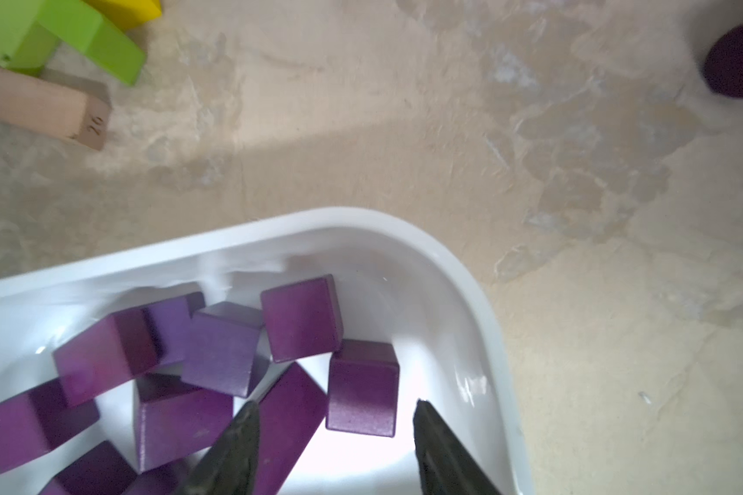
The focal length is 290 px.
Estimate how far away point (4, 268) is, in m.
0.17
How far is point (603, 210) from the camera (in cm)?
14.4
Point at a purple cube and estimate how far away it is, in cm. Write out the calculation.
Location: (31, 423)
Edge pixels: (24, 392), (51, 450)
Size in the image = √((51 − 24)² + (450 − 392)²) = 64 px
Real size ≈ 2.8 cm
Distance from the camera = focal length × real size ÷ size in the image = 290 × 2.8 ÷ 64 = 12.7 cm
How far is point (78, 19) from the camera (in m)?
0.13
